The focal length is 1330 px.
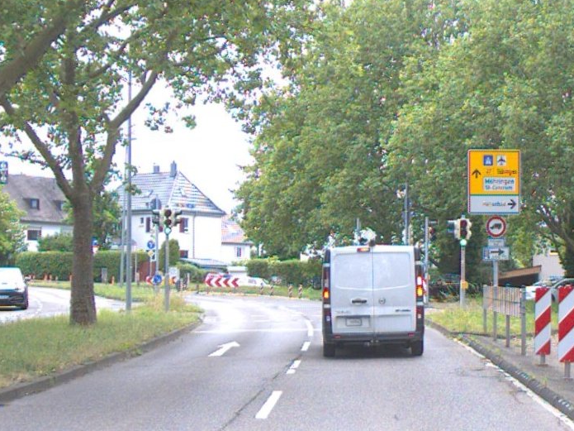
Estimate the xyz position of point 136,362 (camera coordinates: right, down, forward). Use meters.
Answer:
(-2.71, 2.54, 24.40)

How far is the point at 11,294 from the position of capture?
54017mm

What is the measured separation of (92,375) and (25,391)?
3.61m

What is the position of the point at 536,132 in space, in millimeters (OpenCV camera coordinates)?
(11844, -3743, 62815)

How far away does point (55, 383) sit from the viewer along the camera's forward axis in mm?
19339

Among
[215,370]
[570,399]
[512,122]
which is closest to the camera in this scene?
[570,399]

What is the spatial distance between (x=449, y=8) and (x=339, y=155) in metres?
9.80

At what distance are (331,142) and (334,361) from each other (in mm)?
50451

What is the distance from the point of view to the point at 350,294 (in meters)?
23.3

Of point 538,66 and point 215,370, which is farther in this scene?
point 538,66

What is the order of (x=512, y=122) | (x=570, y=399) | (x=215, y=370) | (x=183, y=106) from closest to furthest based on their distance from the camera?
(x=570, y=399)
(x=215, y=370)
(x=183, y=106)
(x=512, y=122)

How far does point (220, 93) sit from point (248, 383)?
19.2 meters

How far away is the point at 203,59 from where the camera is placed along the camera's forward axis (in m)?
34.2

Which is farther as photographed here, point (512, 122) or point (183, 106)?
point (512, 122)

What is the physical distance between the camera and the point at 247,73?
36.9 m

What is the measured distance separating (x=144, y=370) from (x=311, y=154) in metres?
58.0

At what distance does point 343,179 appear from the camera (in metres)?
72.1

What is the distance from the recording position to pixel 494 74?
191 feet

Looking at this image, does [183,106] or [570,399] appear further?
[183,106]

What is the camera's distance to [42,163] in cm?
3059

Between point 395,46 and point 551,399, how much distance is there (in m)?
59.4

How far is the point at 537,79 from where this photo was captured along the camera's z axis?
53626 millimetres

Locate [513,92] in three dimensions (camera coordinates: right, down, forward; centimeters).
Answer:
(892, -463, 5233)
